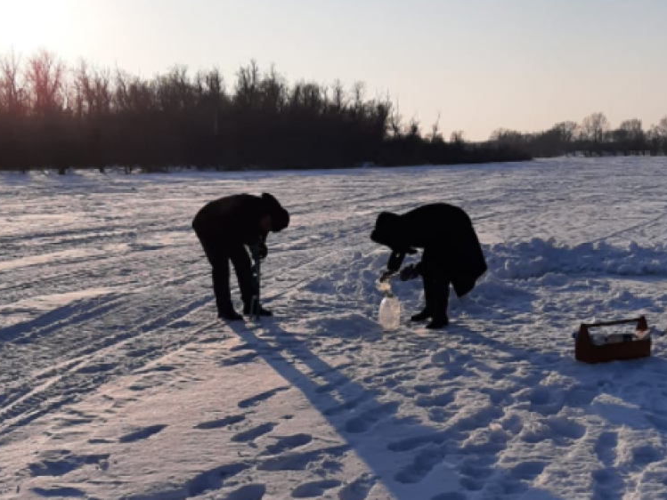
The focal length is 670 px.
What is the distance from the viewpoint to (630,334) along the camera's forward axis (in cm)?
557

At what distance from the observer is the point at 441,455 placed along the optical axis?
3943mm

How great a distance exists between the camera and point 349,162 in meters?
57.1

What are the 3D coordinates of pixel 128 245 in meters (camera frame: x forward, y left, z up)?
(12.43, 3.79, 0.09)

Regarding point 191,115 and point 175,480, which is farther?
point 191,115

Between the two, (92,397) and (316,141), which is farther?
(316,141)

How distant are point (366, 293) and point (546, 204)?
13.6 meters

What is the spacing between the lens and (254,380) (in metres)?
5.24

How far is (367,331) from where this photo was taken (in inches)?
262

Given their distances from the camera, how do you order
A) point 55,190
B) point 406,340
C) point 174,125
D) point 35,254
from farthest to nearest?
point 174,125
point 55,190
point 35,254
point 406,340

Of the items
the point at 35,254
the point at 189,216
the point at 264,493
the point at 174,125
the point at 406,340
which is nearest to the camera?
the point at 264,493

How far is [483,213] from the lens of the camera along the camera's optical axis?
58.5 feet

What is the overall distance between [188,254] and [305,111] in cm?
5190

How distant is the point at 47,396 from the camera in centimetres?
494

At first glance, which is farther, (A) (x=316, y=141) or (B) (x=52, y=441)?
(A) (x=316, y=141)

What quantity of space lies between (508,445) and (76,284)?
262 inches

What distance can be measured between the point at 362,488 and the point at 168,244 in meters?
9.58

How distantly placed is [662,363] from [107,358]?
4.71m

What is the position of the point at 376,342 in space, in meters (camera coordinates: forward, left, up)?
(6.25, -0.40, -0.87)

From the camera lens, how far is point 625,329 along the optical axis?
6.69m

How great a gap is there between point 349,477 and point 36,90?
59.0 m

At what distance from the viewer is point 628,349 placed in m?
5.47

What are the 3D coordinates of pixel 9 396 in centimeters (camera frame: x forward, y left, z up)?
(495, 238, -108)
